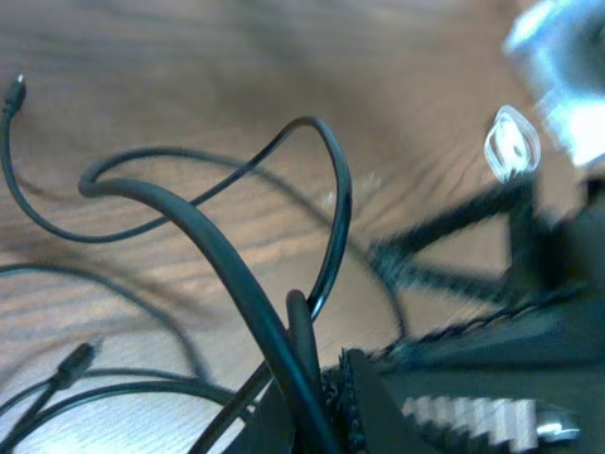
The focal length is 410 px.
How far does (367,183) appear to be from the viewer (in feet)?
1.444

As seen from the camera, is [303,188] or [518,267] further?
[303,188]

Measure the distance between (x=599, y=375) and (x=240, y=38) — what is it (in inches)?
15.54

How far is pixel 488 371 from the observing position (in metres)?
0.089

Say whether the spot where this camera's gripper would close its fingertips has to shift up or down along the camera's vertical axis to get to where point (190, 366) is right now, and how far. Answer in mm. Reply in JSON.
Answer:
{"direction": "down", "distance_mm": 72}

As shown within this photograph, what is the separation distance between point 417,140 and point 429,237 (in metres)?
0.347

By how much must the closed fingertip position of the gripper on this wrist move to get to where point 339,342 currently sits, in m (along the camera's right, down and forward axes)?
(0.031, 0.076, 0.292)

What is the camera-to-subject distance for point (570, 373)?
3.00 inches

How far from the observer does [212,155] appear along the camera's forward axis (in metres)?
0.355

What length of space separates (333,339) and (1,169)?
289mm

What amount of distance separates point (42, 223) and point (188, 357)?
0.138 metres

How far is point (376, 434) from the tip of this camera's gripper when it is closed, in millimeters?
38

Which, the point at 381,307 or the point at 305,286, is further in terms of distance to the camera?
the point at 381,307

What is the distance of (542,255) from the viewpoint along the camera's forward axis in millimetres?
155

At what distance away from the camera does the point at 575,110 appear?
0.307 feet

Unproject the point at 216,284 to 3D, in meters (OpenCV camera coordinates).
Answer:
(-0.069, 0.046, 0.336)

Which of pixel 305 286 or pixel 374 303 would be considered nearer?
pixel 305 286

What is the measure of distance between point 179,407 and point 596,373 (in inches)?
11.59

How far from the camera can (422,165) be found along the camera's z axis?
493 millimetres

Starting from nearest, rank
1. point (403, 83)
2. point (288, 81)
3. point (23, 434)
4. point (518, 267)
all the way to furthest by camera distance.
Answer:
point (518, 267) → point (23, 434) → point (288, 81) → point (403, 83)

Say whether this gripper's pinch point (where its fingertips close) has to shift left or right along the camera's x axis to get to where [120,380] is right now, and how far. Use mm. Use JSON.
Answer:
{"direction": "left", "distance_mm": 131}

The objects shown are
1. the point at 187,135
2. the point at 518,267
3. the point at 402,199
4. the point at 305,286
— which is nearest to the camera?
the point at 518,267

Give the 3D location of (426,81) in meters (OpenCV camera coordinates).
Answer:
(0.163, -0.191, 0.526)

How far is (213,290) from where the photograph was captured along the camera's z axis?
33.5cm

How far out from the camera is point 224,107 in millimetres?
368

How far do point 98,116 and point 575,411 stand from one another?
335 millimetres

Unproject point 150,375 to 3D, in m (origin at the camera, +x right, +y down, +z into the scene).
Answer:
(-0.109, 0.107, 0.300)
